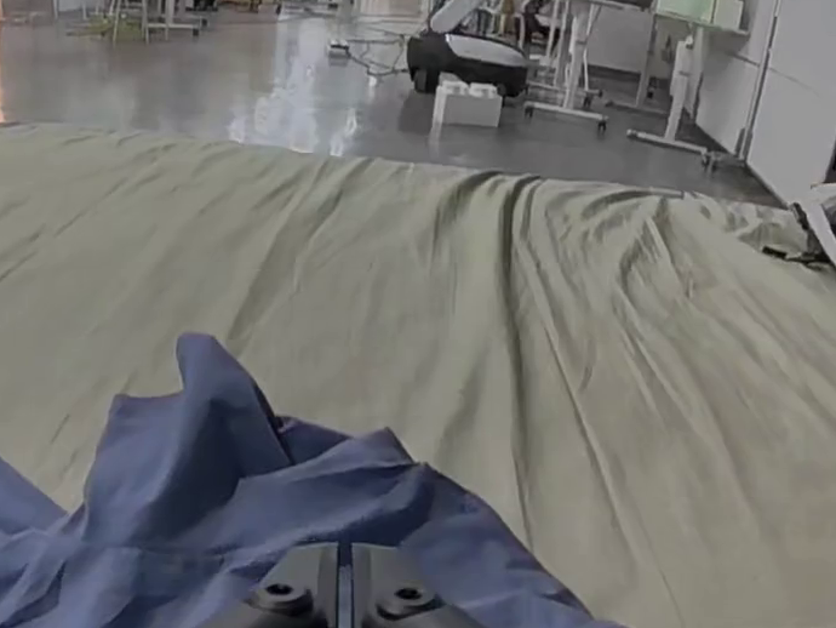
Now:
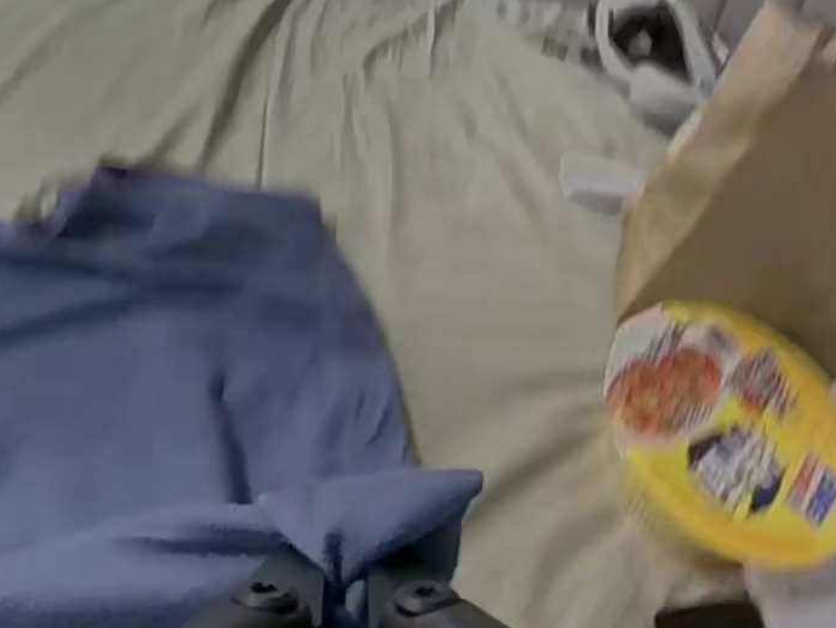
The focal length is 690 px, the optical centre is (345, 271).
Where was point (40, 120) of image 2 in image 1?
[300, 362]
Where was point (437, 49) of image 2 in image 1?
[677, 263]
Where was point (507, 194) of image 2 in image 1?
[821, 428]
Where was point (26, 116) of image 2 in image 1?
[279, 356]
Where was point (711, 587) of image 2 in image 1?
out of view
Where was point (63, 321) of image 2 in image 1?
out of view
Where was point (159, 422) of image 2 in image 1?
out of view
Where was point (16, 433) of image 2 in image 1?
out of view
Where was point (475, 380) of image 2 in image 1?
out of view
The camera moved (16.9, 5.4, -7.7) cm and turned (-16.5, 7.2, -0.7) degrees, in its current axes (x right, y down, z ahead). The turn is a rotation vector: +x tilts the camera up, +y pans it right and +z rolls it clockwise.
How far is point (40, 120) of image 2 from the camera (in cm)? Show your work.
Match in image 1: (300, 362)
Lens distortion: too large to triangulate
Depth by eye ≈ 54.4 cm
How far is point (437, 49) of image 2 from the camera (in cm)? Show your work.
Match in image 1: (677, 263)
Lens distortion: too large to triangulate
Depth by eye ≈ 79.4 cm
